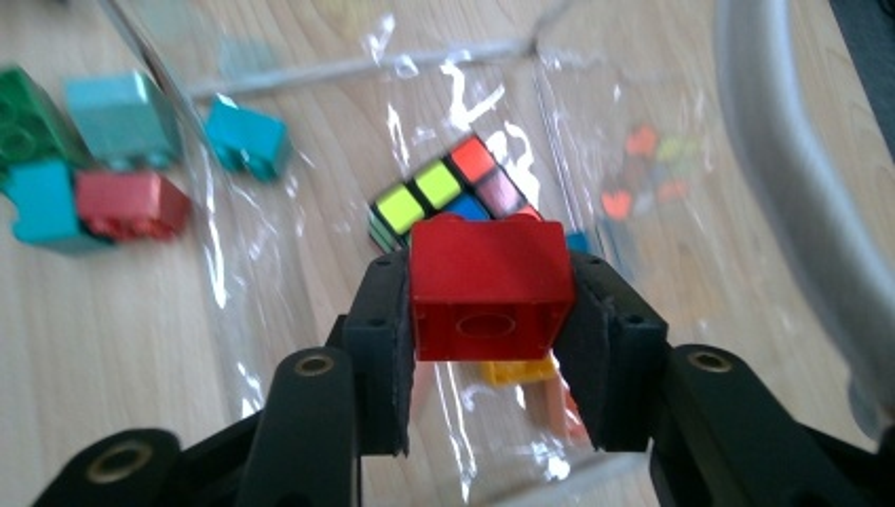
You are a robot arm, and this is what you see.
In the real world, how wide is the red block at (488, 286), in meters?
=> 0.031 meters
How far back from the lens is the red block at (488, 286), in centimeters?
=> 8.7 centimeters
